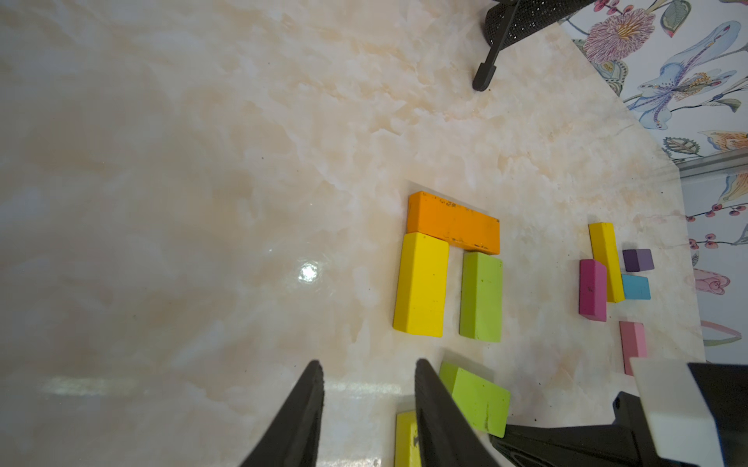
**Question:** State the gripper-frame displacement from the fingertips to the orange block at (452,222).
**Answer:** right 2 inches, then up 0 inches, then forward 4 inches

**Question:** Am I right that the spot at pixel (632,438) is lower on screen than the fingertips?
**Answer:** yes

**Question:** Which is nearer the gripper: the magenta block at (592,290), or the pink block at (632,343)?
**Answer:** the magenta block

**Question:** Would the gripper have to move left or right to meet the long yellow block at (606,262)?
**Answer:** right

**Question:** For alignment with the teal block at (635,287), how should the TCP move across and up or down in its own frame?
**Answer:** right 14 inches, then down 5 inches

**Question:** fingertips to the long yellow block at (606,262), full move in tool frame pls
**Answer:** right 11 inches, then down 4 inches, then forward 8 inches

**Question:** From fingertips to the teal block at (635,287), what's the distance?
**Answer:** about 17 inches

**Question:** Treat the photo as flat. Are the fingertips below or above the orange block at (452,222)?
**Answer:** below

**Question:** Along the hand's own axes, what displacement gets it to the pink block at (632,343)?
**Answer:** right 13 inches, then down 7 inches, then forward 7 inches

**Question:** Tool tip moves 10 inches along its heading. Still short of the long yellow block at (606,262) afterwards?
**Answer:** no

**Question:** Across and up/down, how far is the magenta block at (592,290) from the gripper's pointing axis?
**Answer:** right 10 inches, then down 4 inches

